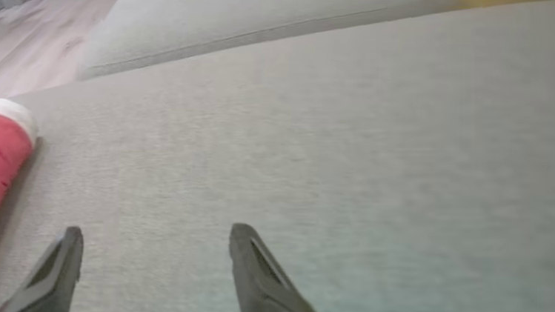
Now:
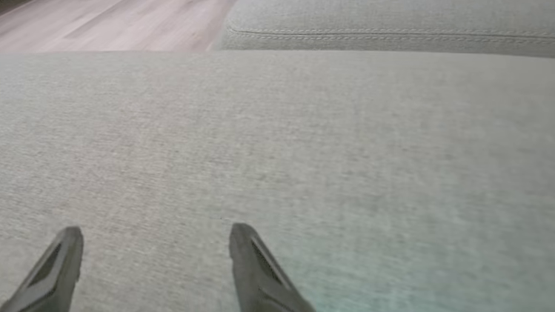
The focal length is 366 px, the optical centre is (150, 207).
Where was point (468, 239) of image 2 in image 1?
[158, 142]
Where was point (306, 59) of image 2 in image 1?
[111, 78]
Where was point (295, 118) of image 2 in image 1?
[95, 112]
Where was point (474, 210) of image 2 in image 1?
[165, 130]
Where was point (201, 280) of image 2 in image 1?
[42, 194]
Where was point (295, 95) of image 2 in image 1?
[98, 101]
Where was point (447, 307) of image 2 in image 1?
[142, 169]
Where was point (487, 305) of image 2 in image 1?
[157, 163]
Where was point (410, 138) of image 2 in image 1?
[148, 107]
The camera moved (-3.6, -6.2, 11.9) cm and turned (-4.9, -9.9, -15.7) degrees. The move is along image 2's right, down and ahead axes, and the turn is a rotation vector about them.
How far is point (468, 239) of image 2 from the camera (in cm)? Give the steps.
In image 1: (158, 142)
Lens distortion: too large to triangulate
Depth ≈ 10.5 cm
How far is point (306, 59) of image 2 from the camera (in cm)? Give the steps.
In image 1: (111, 78)
Lens distortion: small
Without the rotation = (111, 78) rotated by (4.9, 9.9, 15.7) degrees = (216, 44)
Shift in x = 216 - 306 = -90 px
Pixels from centre = 216 - 150 = 66 px
Depth = (focal length · move right - pixels from centre · move ahead) / shift = (366 · (-3.6) - 66 · 11.9) / (-90) = (-1317.6 - 785.4) / (-90) = -2103 / (-90) = 23.4 cm
